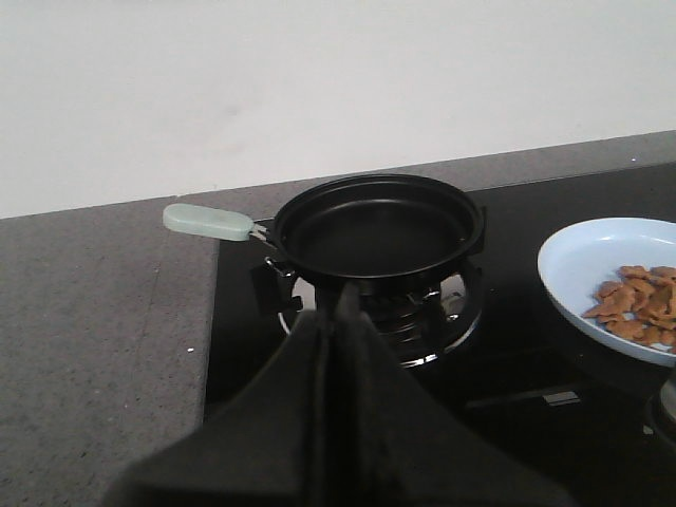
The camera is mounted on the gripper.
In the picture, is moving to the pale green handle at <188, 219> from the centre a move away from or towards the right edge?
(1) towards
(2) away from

(2) away from

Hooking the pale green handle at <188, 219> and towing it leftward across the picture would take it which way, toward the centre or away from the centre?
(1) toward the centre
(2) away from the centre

(2) away from the centre

